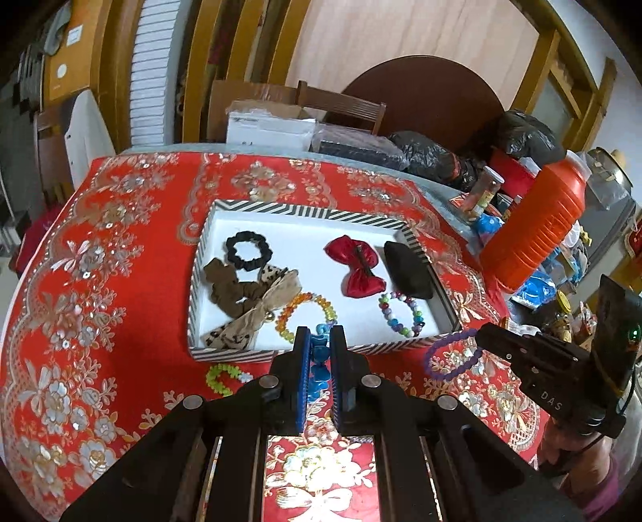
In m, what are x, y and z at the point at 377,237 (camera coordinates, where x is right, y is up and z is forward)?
(0.099, 0.058, 0.427)

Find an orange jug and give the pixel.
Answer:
(533,229)

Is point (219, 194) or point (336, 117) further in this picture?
point (336, 117)

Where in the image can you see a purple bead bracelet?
(453,353)

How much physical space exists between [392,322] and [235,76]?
1.050 m

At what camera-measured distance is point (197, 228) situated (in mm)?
331

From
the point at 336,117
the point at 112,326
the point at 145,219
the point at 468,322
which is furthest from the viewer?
the point at 336,117

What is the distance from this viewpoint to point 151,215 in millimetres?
321

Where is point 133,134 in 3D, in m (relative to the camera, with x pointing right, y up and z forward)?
(-0.858, 0.620, 0.754)

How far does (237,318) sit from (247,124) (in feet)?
1.904

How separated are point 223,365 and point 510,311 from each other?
1.844 feet

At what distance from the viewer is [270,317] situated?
262 millimetres

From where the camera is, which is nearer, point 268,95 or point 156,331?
point 156,331

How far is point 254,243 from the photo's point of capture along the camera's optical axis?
0.336 meters

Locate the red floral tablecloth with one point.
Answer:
[100, 281]

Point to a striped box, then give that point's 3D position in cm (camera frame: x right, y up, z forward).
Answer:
(292, 210), at (-4.4, 9.0, 36.8)

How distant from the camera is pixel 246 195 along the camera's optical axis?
415mm

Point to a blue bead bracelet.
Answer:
(318, 361)

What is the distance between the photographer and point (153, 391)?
176 mm

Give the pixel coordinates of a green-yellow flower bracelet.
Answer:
(225, 378)

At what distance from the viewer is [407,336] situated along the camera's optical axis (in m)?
0.299

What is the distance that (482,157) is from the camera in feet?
3.508

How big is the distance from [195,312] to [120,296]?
11.6 centimetres
